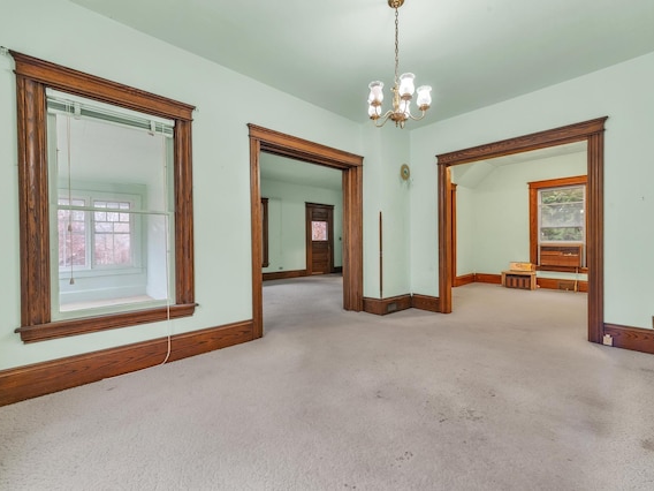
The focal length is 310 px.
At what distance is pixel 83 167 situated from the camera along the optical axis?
2.57 meters

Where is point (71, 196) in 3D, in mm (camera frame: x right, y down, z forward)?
(-1918, -369, 2410)

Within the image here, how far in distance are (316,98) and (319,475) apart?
3.62 meters

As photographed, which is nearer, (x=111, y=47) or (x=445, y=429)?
(x=445, y=429)

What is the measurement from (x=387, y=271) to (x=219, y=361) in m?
2.54

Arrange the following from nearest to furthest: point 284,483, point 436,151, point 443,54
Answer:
1. point 284,483
2. point 443,54
3. point 436,151

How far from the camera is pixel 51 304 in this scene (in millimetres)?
2238

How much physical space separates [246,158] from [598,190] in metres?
3.60

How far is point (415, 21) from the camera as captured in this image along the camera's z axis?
2340 mm

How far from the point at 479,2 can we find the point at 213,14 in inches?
77.0

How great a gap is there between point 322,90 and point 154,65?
1639 millimetres

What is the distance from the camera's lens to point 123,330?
252 centimetres

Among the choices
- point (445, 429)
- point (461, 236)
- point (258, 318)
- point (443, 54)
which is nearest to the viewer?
point (445, 429)

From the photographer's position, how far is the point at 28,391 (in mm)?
2117

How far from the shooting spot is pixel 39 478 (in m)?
1.39

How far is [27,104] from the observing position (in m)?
2.13

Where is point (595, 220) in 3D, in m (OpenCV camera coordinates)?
(2.74, -0.25, 3.02)

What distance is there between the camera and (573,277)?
20.0 feet

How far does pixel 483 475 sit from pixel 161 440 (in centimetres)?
156

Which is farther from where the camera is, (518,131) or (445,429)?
(518,131)

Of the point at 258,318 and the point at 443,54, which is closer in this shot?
the point at 443,54

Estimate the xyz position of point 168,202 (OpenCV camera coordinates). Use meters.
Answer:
(-1.41, -0.39, 2.81)

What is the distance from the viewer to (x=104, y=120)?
2525mm
